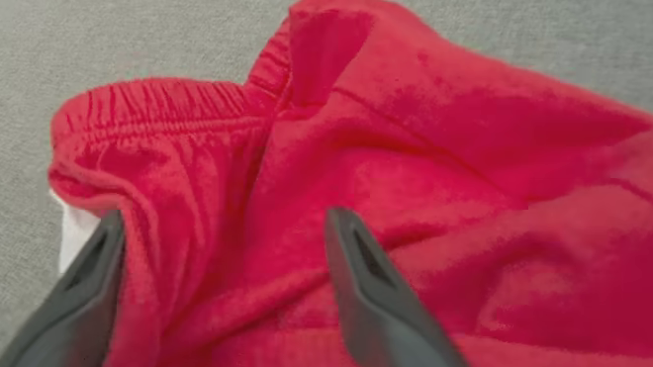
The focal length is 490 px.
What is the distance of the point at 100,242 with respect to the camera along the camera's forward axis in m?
0.09

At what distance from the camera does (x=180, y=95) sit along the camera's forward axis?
0.12m

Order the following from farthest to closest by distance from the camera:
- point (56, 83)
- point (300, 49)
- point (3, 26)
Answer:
point (3, 26)
point (56, 83)
point (300, 49)

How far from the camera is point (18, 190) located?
0.693 feet

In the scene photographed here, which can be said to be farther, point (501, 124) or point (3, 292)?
point (3, 292)

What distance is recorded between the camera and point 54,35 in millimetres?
302

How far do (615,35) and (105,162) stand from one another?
0.18 meters

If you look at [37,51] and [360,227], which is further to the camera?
[37,51]

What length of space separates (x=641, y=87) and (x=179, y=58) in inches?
7.52

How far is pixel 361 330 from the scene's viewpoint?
85mm

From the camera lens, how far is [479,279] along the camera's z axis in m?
0.10

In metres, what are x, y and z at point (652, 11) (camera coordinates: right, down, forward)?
(0.117, -0.063, 0.205)

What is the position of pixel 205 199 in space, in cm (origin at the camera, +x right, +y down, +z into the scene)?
(-2.9, 0.4, 11.4)

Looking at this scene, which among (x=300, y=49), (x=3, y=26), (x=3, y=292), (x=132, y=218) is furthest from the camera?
(x=3, y=26)

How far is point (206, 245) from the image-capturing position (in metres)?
0.11

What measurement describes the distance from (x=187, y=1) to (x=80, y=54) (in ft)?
0.24

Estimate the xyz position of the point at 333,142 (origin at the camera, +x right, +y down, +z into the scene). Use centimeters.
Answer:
(0.2, -1.0, 12.7)

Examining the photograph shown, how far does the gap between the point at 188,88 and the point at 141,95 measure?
1.4 centimetres

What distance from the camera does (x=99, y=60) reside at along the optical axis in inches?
10.45

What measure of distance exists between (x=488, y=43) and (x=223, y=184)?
0.449 feet

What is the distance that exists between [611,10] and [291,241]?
0.536 ft

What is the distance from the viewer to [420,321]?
80 millimetres

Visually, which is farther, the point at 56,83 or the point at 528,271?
the point at 56,83
